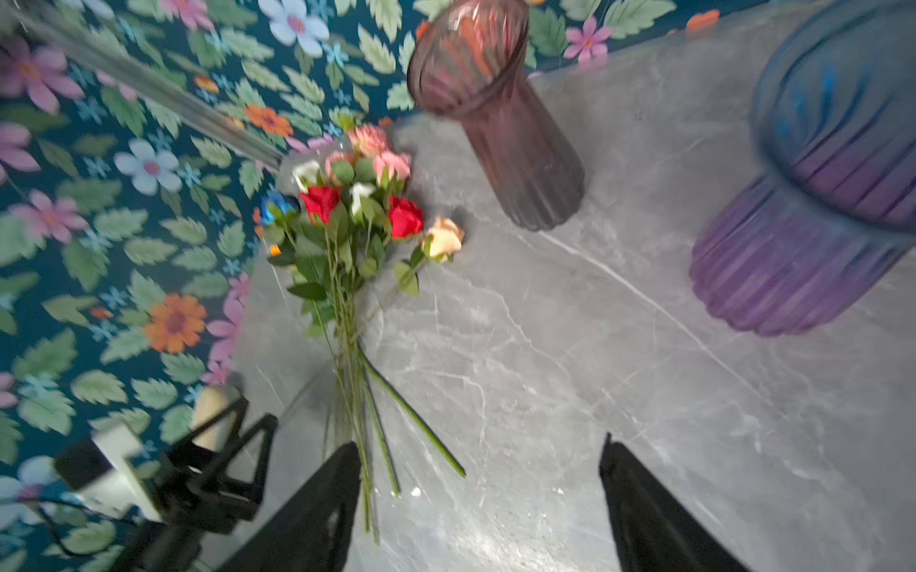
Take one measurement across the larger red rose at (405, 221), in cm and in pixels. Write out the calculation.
Real size: about 5.1 cm
Edges: (405, 199), (405, 237)
Apparent size = 237 - 199 = 38 px
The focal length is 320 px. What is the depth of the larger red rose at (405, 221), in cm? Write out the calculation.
Distance = focal length * real size / apparent size = 320 * 5.1 / 38 = 42.9 cm
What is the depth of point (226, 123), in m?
0.641
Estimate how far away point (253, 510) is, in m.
0.308
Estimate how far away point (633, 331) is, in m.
0.322
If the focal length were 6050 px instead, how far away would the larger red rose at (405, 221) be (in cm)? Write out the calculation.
Distance = focal length * real size / apparent size = 6050 * 5.1 / 38 = 812.0 cm
